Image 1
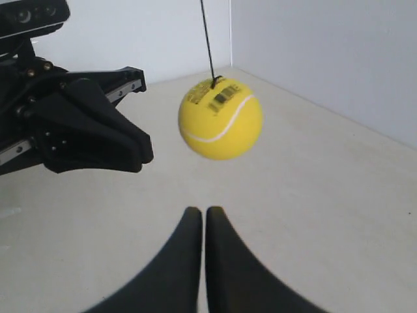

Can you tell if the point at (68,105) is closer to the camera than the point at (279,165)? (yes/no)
yes
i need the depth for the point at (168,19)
I'd estimate 33.4 in.
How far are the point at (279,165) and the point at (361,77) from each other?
My estimate is 9.4 in.
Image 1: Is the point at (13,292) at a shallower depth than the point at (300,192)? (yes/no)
yes
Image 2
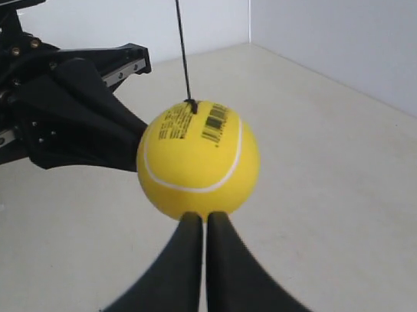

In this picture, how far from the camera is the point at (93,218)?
It's about 17.4 in away.
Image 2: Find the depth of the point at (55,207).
Maybe 18.3 in.
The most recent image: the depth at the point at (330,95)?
27.0 in.
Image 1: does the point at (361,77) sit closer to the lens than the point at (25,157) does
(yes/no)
no
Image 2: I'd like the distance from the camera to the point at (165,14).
The point at (165,14) sits about 33.5 in away.
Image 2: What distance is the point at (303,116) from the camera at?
About 24.5 in.
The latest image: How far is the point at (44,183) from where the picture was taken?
The point at (44,183) sits about 20.1 in away.
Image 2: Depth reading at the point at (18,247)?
16.2 in.
